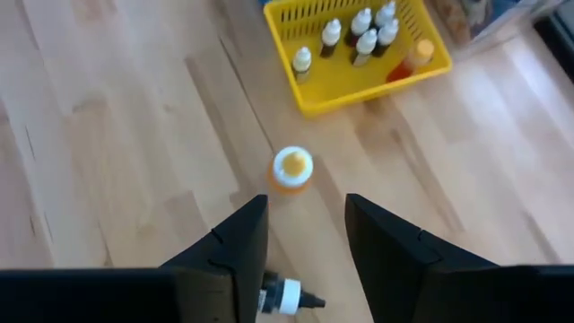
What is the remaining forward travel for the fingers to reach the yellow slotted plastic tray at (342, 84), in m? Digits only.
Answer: 0.231
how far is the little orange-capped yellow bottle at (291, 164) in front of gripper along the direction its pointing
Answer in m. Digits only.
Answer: 0.083
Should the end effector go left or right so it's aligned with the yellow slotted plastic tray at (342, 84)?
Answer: right
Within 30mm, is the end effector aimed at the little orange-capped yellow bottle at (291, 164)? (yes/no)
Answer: Yes
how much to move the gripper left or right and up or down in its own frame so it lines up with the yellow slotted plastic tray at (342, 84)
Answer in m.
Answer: right by 0.051; up by 0.021
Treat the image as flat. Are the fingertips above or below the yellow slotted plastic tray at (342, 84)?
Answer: Below
